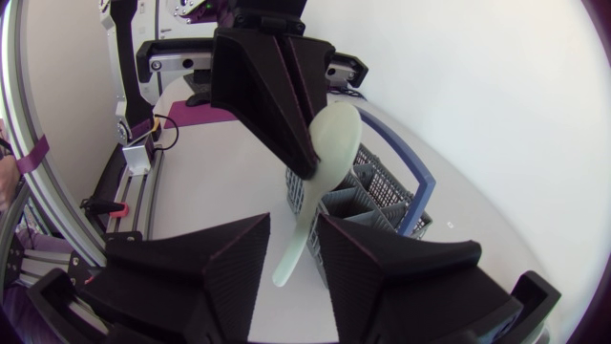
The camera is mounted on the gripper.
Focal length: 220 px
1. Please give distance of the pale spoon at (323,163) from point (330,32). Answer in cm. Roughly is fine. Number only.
142
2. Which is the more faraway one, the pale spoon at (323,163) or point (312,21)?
point (312,21)
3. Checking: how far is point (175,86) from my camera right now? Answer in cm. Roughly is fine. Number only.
97
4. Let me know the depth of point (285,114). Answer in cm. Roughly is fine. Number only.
9
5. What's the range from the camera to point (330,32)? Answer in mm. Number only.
1216
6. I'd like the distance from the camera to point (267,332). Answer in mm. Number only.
223
